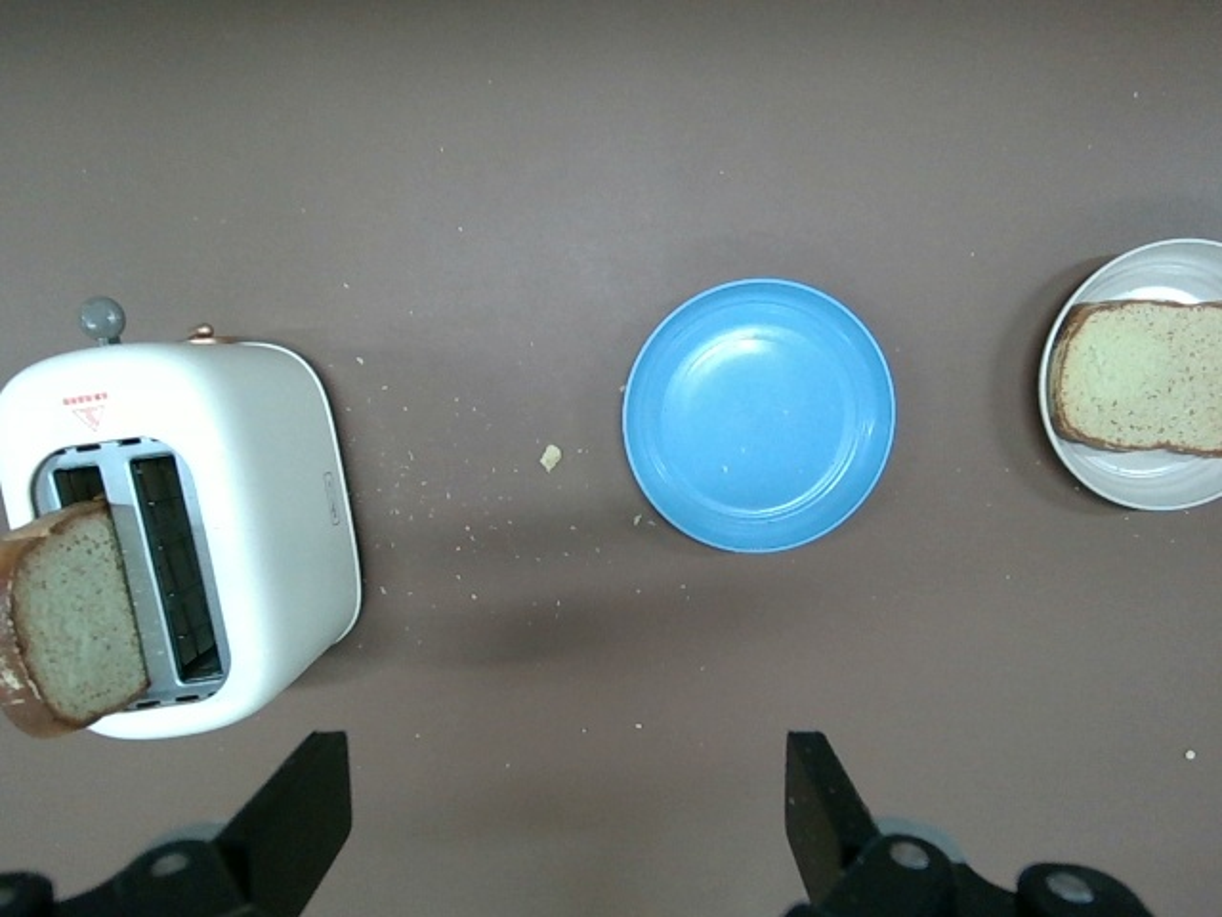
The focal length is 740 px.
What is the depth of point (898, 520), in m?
0.57
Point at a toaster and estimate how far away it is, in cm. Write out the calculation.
Location: (205, 440)
Opposite edges: (141, 342), (226, 725)
Size in pixels = sqrt((226 - 141)^2 + (725 - 342)^2) = 392 px
Actual size: about 21.6 cm
Depth = focal length * actual size / size in pixels = 740 * 21.6 / 392 = 40.8 cm
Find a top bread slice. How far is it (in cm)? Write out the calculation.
Location: (1135, 377)
Opposite edges: (1135, 300), (1135, 449)
Size in pixels = 449 - 300 = 149 px
Actual size: about 10.9 cm
Depth = focal length * actual size / size in pixels = 740 * 10.9 / 149 = 54.1 cm
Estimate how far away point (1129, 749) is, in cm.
60.1
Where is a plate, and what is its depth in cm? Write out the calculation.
Location: (757, 392)
Opposite edges: (758, 279), (758, 551)
Size in pixels = 551 - 279 = 272 px
Actual size: about 19.8 cm
Depth = focal length * actual size / size in pixels = 740 * 19.8 / 272 = 53.9 cm
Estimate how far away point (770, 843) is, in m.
0.60
